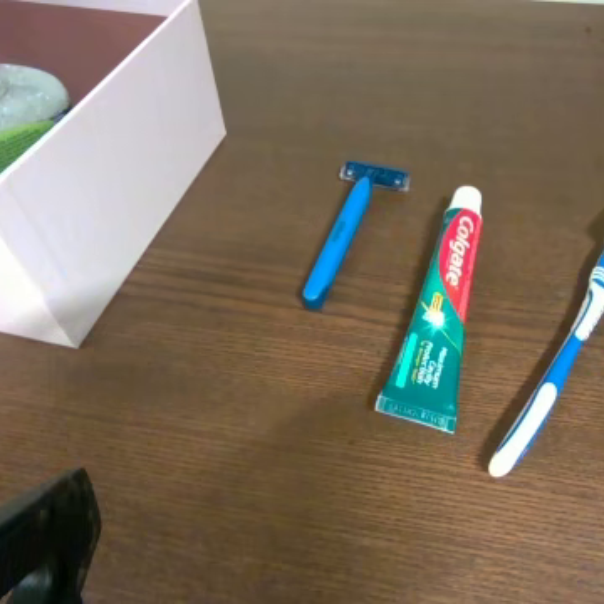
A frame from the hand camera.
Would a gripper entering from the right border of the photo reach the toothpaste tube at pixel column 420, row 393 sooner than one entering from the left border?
yes
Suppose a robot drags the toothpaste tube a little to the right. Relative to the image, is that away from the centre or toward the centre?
away from the centre
